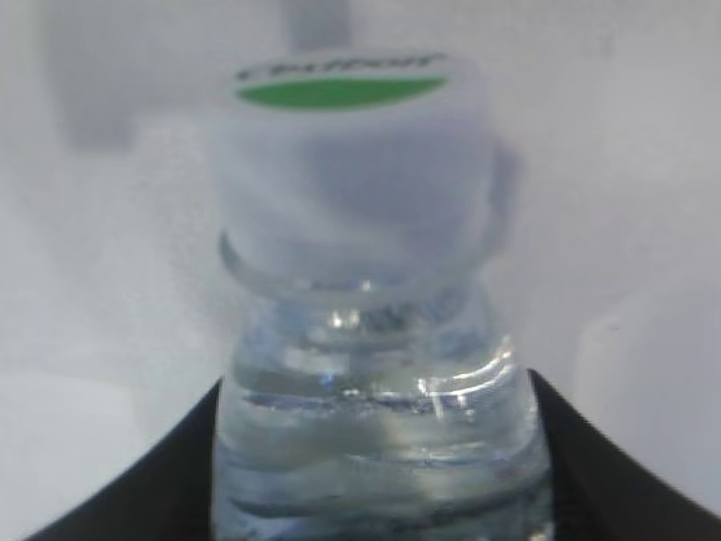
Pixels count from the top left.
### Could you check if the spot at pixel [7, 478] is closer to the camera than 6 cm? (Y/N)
N

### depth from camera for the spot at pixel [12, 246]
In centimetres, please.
Approximately 11.6 cm

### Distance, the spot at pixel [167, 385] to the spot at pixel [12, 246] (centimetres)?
Approximately 4.0 cm

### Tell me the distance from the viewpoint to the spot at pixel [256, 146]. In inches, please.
Approximately 4.1 in

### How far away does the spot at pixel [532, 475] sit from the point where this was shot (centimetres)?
Approximately 9.7 cm

